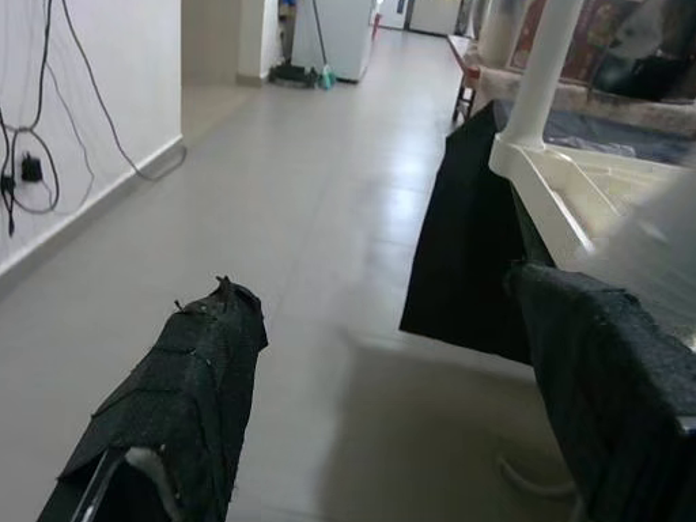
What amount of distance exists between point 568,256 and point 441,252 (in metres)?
0.63

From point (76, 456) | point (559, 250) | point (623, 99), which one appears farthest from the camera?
point (623, 99)

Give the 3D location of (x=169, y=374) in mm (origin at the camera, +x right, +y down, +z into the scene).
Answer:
(-23, 15, 72)

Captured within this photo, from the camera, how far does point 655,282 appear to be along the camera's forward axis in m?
0.28

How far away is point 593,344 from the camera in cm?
7.7

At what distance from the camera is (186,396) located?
7.0 cm

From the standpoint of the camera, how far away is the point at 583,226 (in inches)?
18.45

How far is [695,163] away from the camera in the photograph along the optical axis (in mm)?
276

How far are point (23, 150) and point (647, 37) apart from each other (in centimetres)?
136.8

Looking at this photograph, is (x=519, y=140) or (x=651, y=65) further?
(x=651, y=65)

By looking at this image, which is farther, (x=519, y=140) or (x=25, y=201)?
(x=25, y=201)

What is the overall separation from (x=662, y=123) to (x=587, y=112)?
0.15m

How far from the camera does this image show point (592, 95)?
1092mm

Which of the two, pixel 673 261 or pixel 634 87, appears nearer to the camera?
pixel 673 261

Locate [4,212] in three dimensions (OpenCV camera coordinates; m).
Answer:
(-0.777, -0.110, 1.241)

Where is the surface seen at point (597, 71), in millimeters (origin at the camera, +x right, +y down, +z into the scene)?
(506, -386, 1094)

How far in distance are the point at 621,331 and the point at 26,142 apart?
1436mm

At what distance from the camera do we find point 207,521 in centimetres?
7.3

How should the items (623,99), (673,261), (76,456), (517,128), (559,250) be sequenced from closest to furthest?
(76,456) → (673,261) → (559,250) → (517,128) → (623,99)

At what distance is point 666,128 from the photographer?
1.10 m

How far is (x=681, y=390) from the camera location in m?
0.06

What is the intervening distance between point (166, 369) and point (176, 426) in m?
0.01
